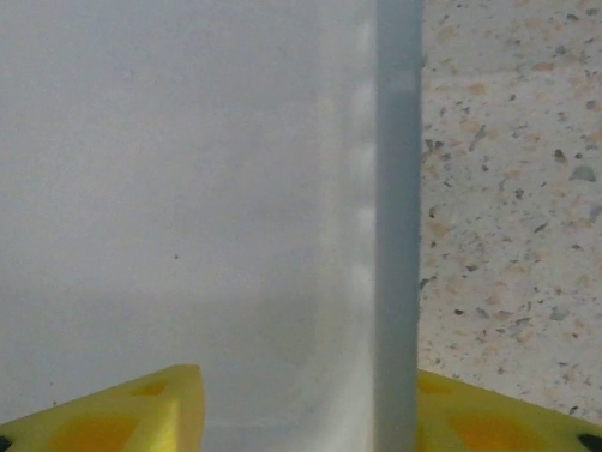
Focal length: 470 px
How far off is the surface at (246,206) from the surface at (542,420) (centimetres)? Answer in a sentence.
The Euclidean distance from the surface at (542,420) to the surface at (246,206) measures 8.7 centimeters.
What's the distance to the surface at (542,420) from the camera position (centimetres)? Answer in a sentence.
The surface at (542,420) has a depth from the camera of 6.9 centimeters.
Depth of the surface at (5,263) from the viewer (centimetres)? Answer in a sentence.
The depth of the surface at (5,263) is 15.0 centimeters.
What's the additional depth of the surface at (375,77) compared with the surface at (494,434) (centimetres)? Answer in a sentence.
Subtracting the depth of the surface at (494,434) from that of the surface at (375,77) gives 4.9 centimeters.
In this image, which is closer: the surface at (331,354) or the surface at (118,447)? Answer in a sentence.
Comparing how far the surface at (331,354) and the surface at (118,447) are from the camera, the nearer is the surface at (118,447).
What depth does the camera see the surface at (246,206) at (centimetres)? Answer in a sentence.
From the lens, the surface at (246,206) is about 13.2 centimeters away.
